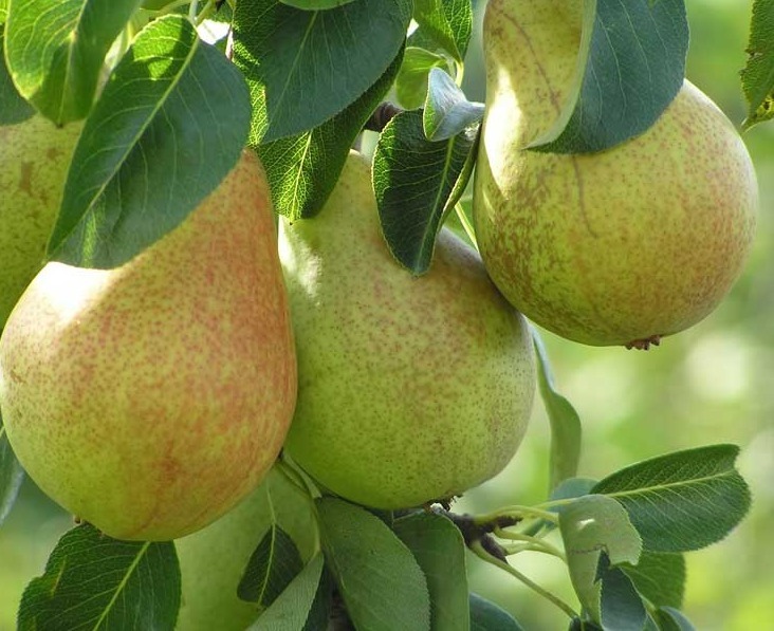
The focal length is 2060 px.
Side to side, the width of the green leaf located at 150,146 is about 0.03 metres.
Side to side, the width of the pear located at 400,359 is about 0.07 metres.
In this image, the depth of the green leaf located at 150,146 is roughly 0.50 metres.
